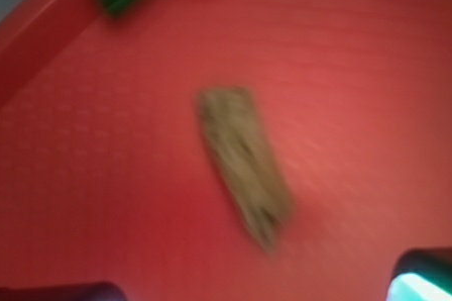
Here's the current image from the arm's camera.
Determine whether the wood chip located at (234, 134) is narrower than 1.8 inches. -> Yep.
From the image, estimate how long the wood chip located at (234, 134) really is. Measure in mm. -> 61
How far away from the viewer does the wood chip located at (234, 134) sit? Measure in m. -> 0.124
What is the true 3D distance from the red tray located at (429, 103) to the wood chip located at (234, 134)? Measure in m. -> 0.084
